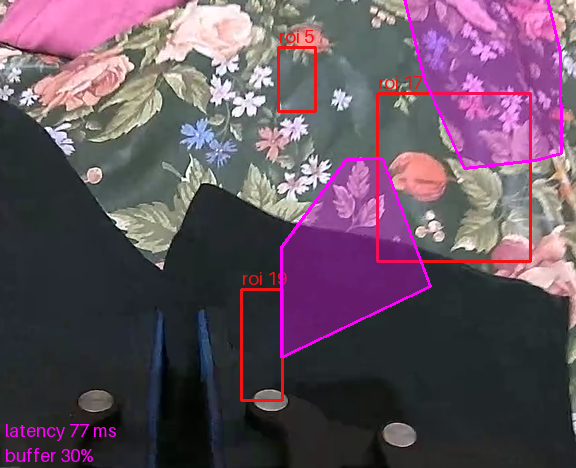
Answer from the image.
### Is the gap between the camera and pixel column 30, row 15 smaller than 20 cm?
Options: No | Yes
No

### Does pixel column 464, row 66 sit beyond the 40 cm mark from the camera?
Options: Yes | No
No

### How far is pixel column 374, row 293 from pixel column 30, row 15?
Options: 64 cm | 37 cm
37 cm

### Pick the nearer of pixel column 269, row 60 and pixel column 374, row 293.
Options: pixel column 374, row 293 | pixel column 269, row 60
pixel column 374, row 293

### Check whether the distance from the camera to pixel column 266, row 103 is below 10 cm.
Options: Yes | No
No

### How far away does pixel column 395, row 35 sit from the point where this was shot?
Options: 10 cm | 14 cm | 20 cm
20 cm

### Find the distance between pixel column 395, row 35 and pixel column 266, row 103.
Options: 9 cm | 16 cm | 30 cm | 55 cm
9 cm

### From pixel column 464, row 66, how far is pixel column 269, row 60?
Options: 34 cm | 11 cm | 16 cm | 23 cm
11 cm

